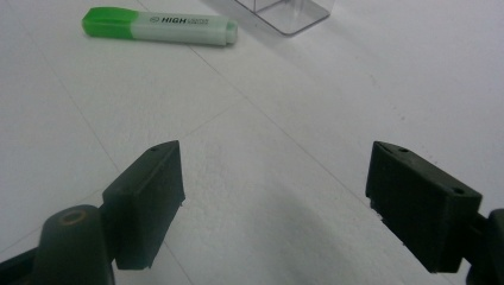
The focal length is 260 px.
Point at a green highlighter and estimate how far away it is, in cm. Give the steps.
Location: (109, 21)
Edge pixels: (82, 20), (235, 31)
Span in pixels = √((235 - 82)² + (31 - 20)²) = 153 px
Physical span ≈ 12.0 cm
Distance from the camera = focal length · physical span / span in pixels = 260 · 12.0 / 153 = 20.4 cm
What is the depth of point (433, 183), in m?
0.07
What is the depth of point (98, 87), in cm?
18.1
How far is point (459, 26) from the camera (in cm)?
24.0
